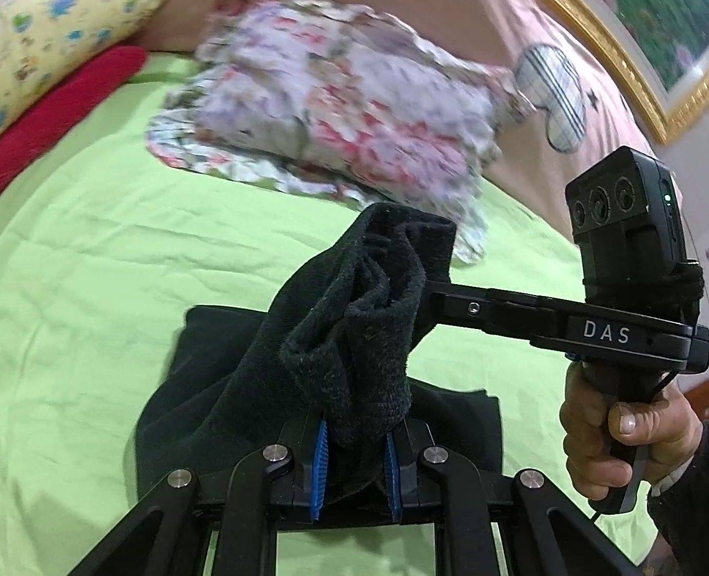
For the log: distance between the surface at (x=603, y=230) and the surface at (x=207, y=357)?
Approximately 26.3 cm
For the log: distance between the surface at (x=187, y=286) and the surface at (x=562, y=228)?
Approximately 66.5 cm
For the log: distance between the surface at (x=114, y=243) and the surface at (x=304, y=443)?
Approximately 25.9 cm
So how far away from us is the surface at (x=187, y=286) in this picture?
Approximately 24.1 cm
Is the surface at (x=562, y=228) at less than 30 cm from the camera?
No
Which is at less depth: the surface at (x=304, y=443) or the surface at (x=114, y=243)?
The surface at (x=304, y=443)
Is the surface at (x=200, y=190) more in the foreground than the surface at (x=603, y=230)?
No
